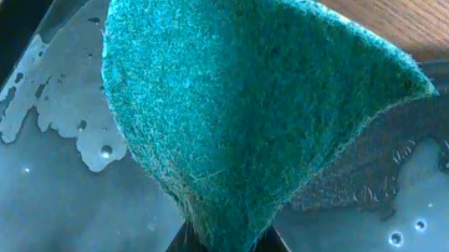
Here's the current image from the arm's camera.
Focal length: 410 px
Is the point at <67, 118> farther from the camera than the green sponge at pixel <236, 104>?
Yep
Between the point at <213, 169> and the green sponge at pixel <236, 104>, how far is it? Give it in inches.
0.5 in
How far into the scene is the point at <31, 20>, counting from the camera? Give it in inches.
10.6 in
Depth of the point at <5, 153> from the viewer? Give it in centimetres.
27.4 cm
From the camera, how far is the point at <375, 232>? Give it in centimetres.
29.1 cm
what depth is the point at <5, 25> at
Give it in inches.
9.8 in
